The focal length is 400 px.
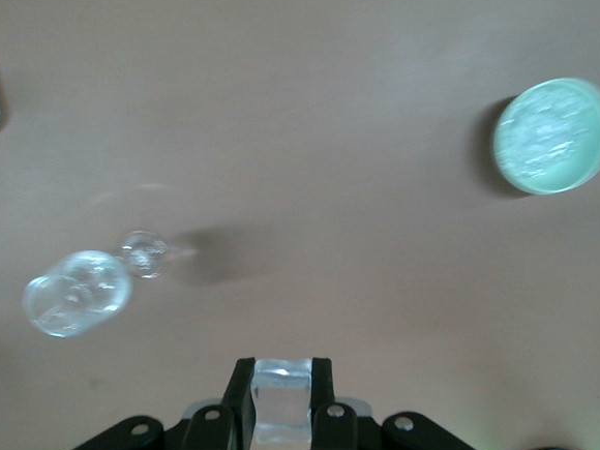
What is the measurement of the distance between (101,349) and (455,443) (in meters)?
0.631

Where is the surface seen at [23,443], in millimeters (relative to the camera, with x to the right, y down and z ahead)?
(-449, 355, 648)

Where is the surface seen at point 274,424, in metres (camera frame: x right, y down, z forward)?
(-0.009, 0.074, 0.146)

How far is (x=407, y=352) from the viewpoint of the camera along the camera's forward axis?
1.938 feet

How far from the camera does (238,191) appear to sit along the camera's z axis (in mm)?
559

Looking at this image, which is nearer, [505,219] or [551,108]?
[551,108]

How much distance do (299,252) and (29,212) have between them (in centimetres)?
38.9

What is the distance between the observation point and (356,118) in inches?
21.01

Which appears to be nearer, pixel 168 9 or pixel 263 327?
pixel 168 9

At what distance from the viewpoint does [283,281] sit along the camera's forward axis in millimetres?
579

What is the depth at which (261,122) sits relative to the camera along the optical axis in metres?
0.540

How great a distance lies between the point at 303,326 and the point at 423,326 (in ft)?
0.581

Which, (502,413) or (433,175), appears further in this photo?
(502,413)

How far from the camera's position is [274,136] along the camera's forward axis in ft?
1.781

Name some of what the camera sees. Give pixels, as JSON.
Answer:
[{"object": "clear ice cube", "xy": [281, 401]}]

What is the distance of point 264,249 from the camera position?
1.876 feet

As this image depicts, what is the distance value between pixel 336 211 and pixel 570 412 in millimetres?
482

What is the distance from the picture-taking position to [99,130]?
0.551 metres
